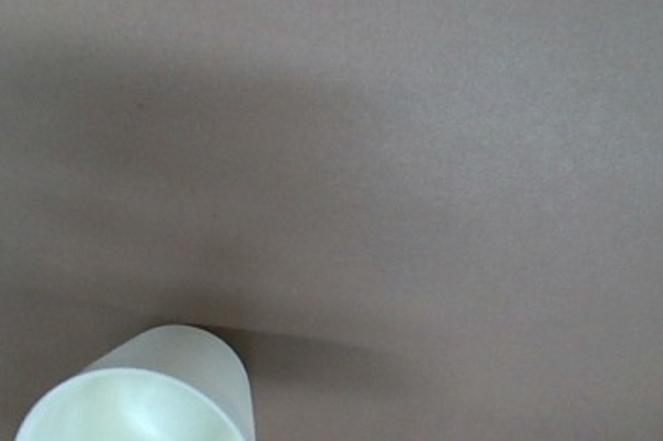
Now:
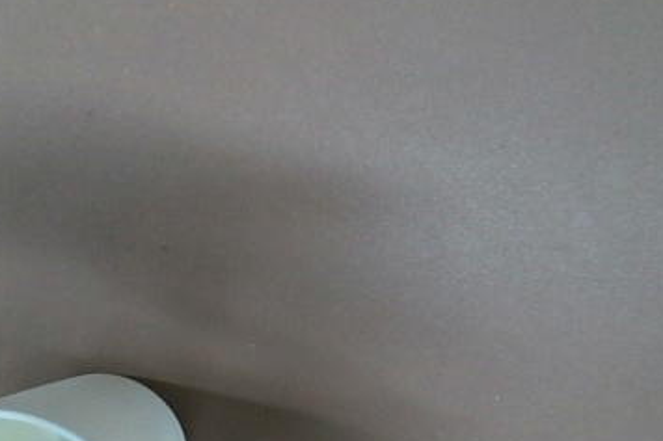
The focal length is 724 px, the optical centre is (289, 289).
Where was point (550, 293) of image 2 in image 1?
[540, 228]
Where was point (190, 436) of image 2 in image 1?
[250, 369]
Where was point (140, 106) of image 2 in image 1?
[183, 97]
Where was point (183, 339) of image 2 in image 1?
[236, 290]
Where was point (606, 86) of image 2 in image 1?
[580, 48]
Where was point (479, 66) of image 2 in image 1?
[471, 39]
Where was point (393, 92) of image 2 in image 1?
[399, 67]
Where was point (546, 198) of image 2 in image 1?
[533, 148]
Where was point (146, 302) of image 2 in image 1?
[202, 262]
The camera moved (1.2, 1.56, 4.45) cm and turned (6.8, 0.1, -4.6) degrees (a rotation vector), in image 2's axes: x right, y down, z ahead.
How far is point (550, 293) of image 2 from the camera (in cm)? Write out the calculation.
In image 1: (540, 228)
Lens distortion: small
Corrected for the turn = (540, 228) rotated by (-6.8, -0.1, 4.6) degrees = (539, 334)
Disparity in y = 334 − 293 = 41 px
Pixels from centre = 334 − 289 = 45 px
Depth = (focal length × move down − pixels from centre × move ahead) ÷ disparity = (724 × 1.56 − 45 × 4.45) ÷ 41 = (1129.44 − 200.25) ÷ 41 = 929.19 ÷ 41 = 22.7 cm
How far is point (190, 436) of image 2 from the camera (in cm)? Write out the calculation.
In image 1: (250, 369)
Lens distortion: small
Corrected for the turn = (250, 369) rotated by (-6.8, -0.1, 4.6) degrees = (238, 454)
Disparity in x = 238 − 190 = 48 px
Pixels from centre = 238 − 289 = -51 px
Depth = (focal length × move right − pixels from centre × move ahead) ÷ disparity = (724 × 1.2 − (-51) × 4.45) ÷ 48 = (868.8 − (-226.95)) ÷ 48 = 1095.75 ÷ 48 = 22.8 cm
